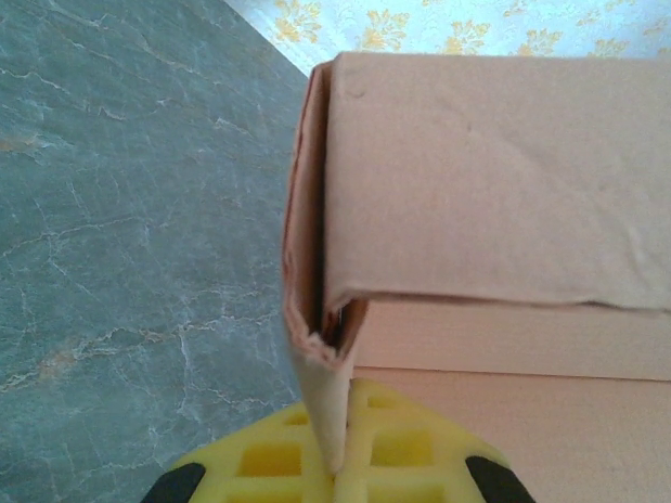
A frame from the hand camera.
Of the spot at pixel 104,401 and the spot at pixel 82,127, the lower depth value goes to the spot at pixel 104,401.
From the viewpoint of this photo, the spot at pixel 542,11 is 45.4 centimetres away.
Of the spot at pixel 168,441 and the spot at pixel 51,371, the camera is farther from the spot at pixel 168,441.
In this image, the depth of the spot at pixel 69,396 is roughly 17.1 centimetres.
The estimated distance from the spot at pixel 168,441 to the spot at pixel 69,396 is 5.1 centimetres.
